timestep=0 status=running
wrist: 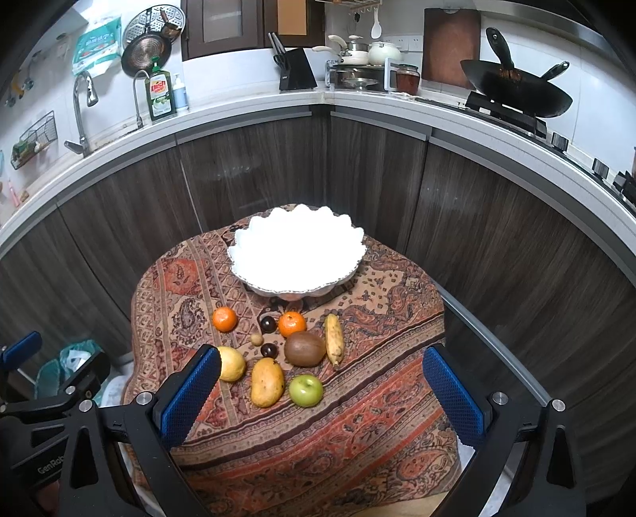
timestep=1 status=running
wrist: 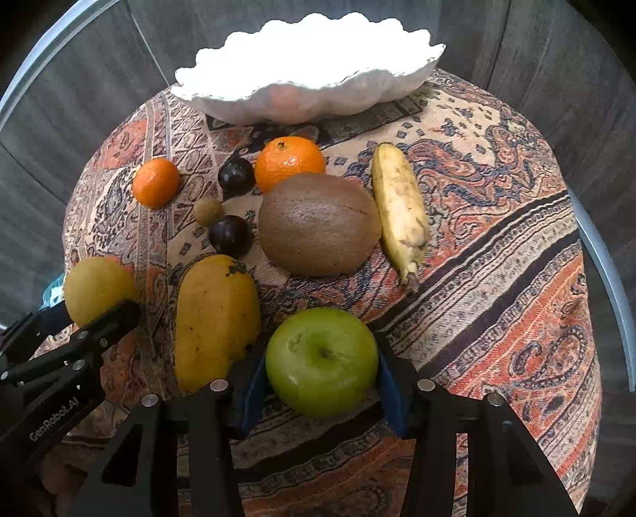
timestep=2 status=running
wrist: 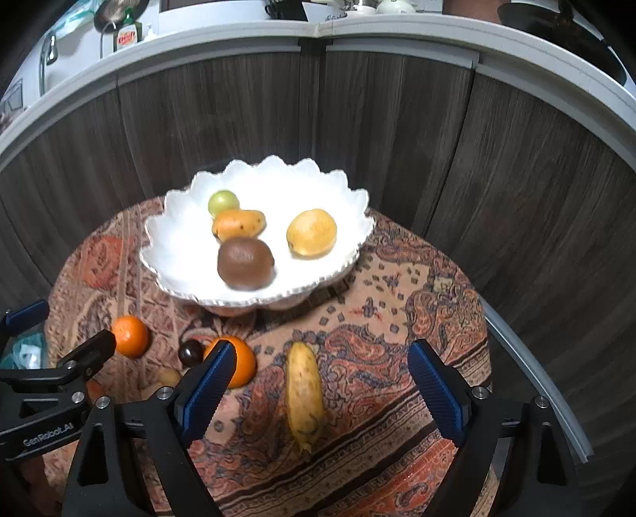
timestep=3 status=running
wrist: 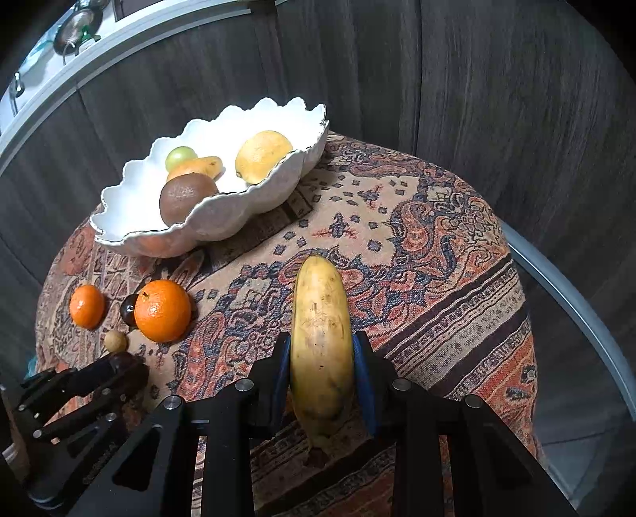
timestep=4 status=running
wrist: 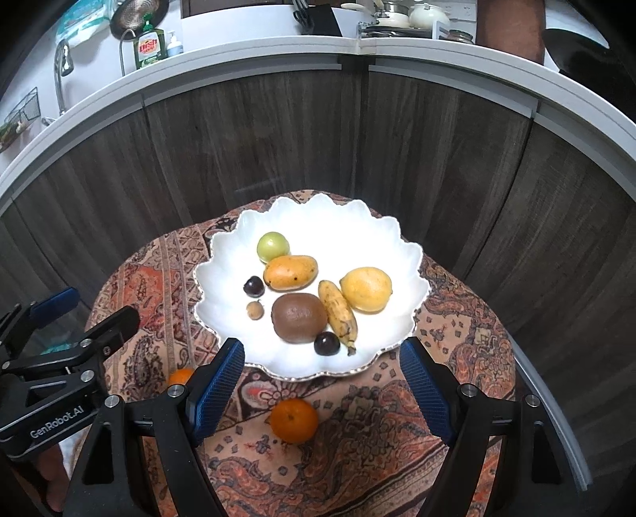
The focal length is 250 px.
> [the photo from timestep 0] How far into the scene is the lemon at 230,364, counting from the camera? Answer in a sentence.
The camera sees the lemon at 230,364 at a depth of 12.8 inches.
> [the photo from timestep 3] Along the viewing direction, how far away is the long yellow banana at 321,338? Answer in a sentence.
Measured from the camera, the long yellow banana at 321,338 is 4.0 inches away.
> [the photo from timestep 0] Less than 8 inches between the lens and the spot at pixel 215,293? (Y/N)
N.
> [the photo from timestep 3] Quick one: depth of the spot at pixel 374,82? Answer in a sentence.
The distance between the lens and the spot at pixel 374,82 is 10.9 inches.
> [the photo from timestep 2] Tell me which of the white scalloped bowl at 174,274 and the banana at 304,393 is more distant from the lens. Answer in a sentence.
Given the white scalloped bowl at 174,274 and the banana at 304,393, the farther one from the lens is the white scalloped bowl.
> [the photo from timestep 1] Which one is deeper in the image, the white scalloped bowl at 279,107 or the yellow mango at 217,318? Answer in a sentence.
Between the yellow mango at 217,318 and the white scalloped bowl at 279,107, the one lying at greater depth is the white scalloped bowl.
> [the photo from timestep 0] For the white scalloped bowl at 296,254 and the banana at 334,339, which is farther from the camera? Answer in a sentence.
For the white scalloped bowl at 296,254 versus the banana at 334,339, the deeper object is the white scalloped bowl.
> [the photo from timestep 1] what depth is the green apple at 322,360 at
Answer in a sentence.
The camera sees the green apple at 322,360 at a depth of 3.3 inches.
